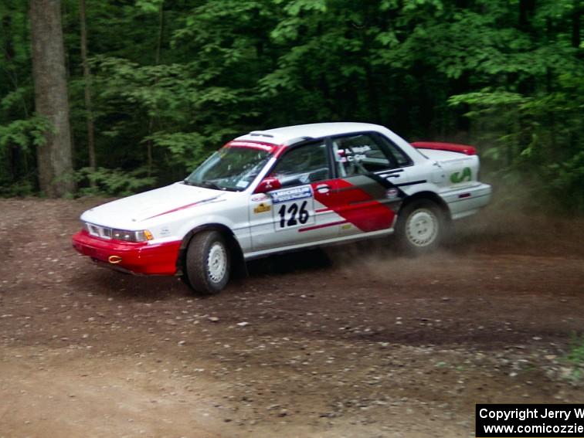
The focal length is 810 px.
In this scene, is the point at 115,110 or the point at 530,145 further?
the point at 115,110

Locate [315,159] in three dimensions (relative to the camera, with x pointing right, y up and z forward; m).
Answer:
(0.28, 0.71, 9.62)

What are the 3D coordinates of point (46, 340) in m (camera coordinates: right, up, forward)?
(-2.38, -1.18, 7.88)

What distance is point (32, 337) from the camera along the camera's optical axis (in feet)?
26.2

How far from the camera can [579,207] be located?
39.7 feet

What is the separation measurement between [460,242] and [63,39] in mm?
11066

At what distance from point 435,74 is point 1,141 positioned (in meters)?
8.37

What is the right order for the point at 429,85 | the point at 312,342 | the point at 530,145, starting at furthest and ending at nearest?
the point at 429,85
the point at 530,145
the point at 312,342

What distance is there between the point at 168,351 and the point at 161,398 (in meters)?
1.10

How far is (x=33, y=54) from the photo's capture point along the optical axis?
1584cm

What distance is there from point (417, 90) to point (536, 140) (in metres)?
3.40

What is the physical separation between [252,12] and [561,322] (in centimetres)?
889

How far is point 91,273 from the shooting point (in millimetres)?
9884

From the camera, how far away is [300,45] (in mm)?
14532

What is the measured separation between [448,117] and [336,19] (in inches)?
126

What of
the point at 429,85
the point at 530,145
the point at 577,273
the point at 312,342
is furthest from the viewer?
the point at 429,85

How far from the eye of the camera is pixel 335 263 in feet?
33.4

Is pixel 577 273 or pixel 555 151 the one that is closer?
pixel 577 273

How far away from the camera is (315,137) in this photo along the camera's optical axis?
9.66 m

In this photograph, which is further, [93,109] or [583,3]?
[93,109]

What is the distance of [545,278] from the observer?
9016 mm

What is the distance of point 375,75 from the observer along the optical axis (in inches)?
605

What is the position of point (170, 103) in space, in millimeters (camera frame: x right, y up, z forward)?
(-2224, 2104, 14822)
